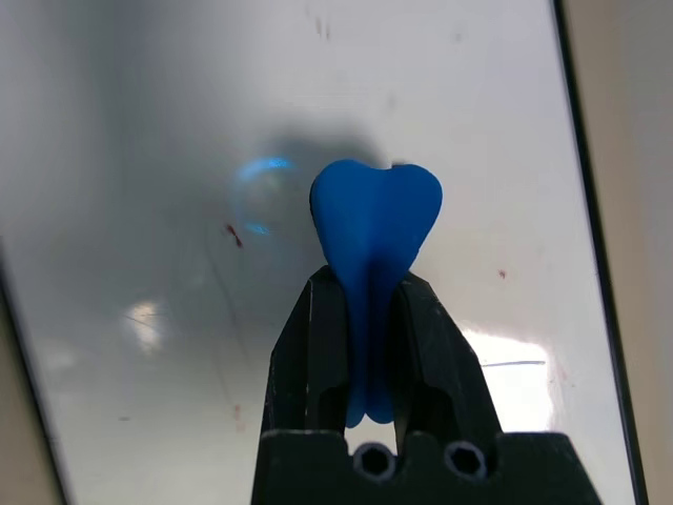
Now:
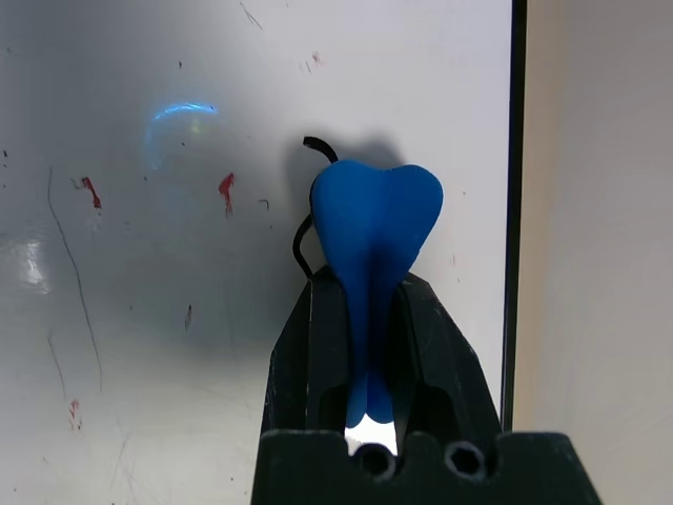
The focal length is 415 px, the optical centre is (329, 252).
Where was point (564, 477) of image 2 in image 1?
on the gripper
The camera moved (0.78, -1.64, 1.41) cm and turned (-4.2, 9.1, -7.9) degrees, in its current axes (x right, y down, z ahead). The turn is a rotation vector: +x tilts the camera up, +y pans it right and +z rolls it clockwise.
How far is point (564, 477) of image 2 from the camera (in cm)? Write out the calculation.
Match in image 1: it moves with the camera, so can't triangulate
Estimated depth ≈ 6.1 cm
